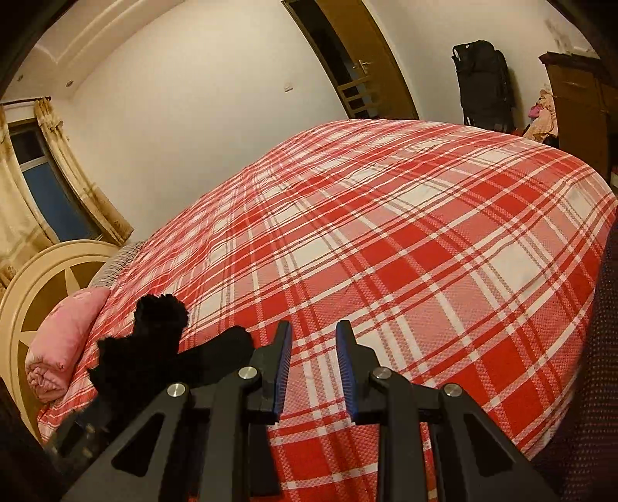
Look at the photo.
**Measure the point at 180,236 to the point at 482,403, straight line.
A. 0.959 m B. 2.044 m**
A

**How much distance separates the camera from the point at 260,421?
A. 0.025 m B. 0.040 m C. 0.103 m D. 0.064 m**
D

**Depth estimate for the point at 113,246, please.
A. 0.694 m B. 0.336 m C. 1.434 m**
C

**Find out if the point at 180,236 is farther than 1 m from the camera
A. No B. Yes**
A

